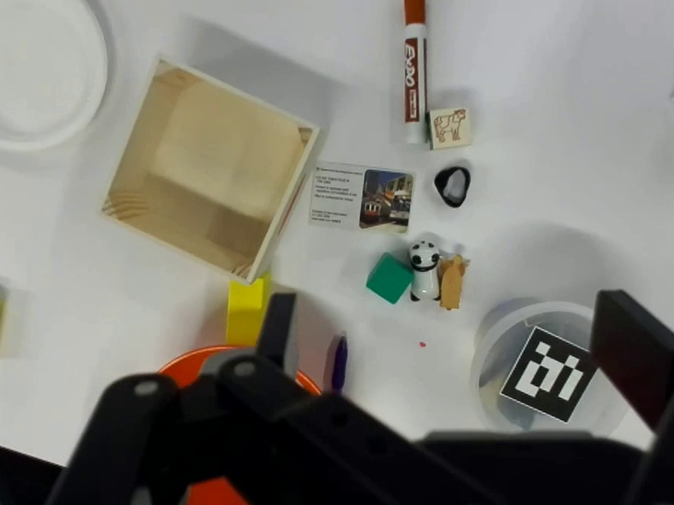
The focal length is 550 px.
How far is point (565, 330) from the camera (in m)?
0.414
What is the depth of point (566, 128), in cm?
45.1
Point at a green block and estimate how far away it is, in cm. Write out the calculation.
Pixel: (389, 278)
Opposite edges: (379, 295), (401, 262)
Size in the image = √((401 − 379)² + (295 − 262)²) = 40 px
Actual size ≈ 3.4 cm
Distance from the camera = focal length × actual size ÷ size in the image = 550 × 3.4 ÷ 40 = 46.8 cm
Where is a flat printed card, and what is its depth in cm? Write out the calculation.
Pixel: (361, 197)
Opposite edges: (312, 192), (411, 204)
Size in the image = √((411 − 312)² + (204 − 192)²) = 100 px
Actual size ≈ 8.5 cm
Distance from the camera = focal length × actual size ÷ size in the image = 550 × 8.5 ÷ 100 = 46.8 cm
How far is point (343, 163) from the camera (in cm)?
47.1
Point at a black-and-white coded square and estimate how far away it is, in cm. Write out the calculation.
Pixel: (547, 372)
Opposite edges: (533, 409), (567, 341)
Size in the image = √((567 − 533)² + (409 − 341)²) = 76 px
Actual size ≈ 5.7 cm
Distance from the camera = focal length × actual size ÷ size in the image = 550 × 5.7 ÷ 76 = 41.2 cm
